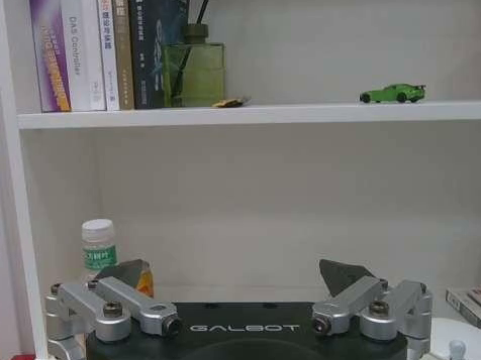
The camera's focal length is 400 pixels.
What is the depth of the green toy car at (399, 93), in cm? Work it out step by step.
True size ≈ 7.6 cm
Edges: (363, 93), (424, 93)
Size in pixels = 424 - 363 = 61 px
Depth = focal length · true size / size in pixels = 400 · 7.6 / 61 = 49.8 cm
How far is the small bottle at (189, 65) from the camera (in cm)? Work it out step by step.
True size ≈ 8.8 cm
Edges: (164, 65), (224, 65)
Size in pixels = 224 - 164 = 60 px
Depth = focal length · true size / size in pixels = 400 · 8.8 / 60 = 58.7 cm
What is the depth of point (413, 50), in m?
0.653
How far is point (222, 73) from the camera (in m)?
0.570
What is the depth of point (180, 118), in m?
0.474
